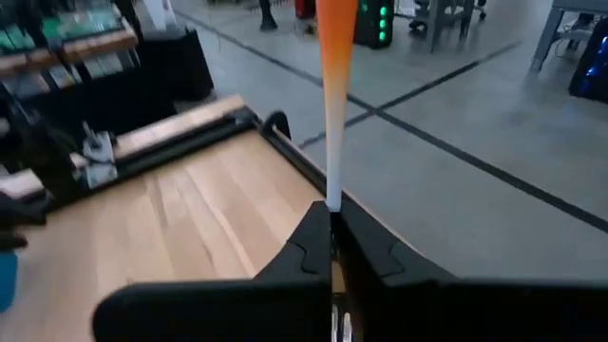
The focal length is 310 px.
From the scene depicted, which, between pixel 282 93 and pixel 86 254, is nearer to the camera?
pixel 86 254

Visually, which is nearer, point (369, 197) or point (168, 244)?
point (168, 244)

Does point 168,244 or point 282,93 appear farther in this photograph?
point 282,93

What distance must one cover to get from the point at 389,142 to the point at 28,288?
1.900 meters

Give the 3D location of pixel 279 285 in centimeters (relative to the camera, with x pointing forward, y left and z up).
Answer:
(3.6, 0.3, -1.3)

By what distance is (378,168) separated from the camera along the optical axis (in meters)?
1.820

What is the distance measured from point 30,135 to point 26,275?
203mm

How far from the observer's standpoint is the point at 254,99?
270.7cm

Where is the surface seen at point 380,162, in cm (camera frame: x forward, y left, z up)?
(186.7, -47.2, 5.4)

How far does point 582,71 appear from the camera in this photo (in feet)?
7.021

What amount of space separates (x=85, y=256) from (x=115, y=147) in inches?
12.21

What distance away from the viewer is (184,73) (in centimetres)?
257.0

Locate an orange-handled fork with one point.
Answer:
(332,90)

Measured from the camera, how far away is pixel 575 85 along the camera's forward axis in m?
2.200

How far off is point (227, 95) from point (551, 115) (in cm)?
249.6

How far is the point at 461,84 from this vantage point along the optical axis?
256.2cm

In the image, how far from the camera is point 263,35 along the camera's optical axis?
13.851 feet

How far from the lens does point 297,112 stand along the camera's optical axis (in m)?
2.432
